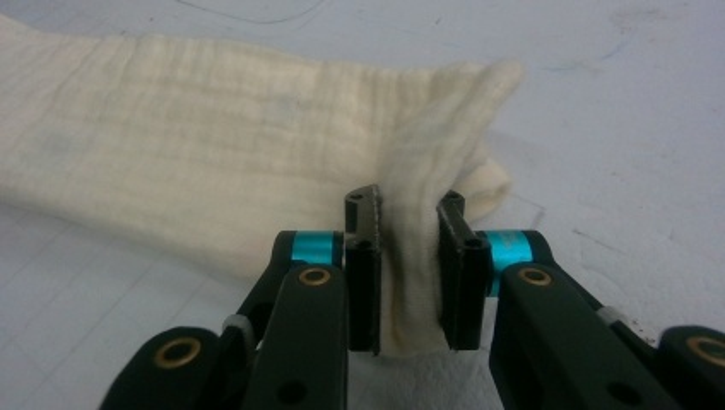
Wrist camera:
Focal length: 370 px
(1) Find the distance between point (x=662, y=76) and the camera.
Solution: 13.8 cm
(2) what is distance of point (x=604, y=175) to the camera
Solution: 11.9 cm
(3) From where the camera sits, does point (x=267, y=41) lie nearer than point (x=595, y=173)? (Y/N)
Solution: N
(4) Tell me the distance between the camera and point (x=628, y=216).
Solution: 11.2 cm
